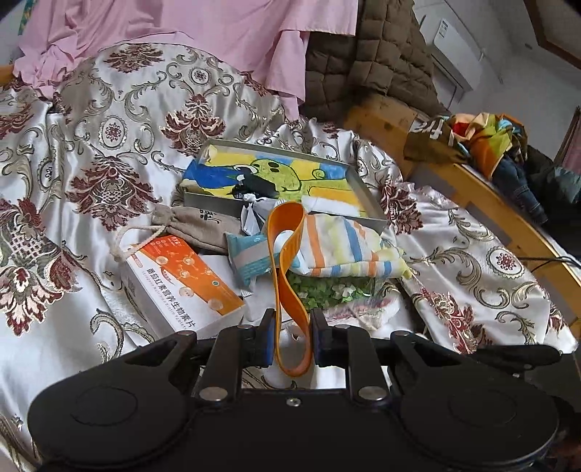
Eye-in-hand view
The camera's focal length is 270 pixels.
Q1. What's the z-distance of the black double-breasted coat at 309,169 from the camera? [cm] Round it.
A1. I don't see a black double-breasted coat.

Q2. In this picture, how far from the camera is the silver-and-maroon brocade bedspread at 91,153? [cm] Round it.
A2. It's about 35 cm away.

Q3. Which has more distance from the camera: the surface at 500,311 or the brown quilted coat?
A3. The brown quilted coat, I'd say.

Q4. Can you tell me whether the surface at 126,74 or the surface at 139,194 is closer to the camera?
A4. The surface at 139,194 is closer.

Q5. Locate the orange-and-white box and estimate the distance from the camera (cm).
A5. 182,287, 23 cm

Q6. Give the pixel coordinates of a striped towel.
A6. 341,247

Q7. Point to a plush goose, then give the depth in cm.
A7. I can't spot any plush goose.

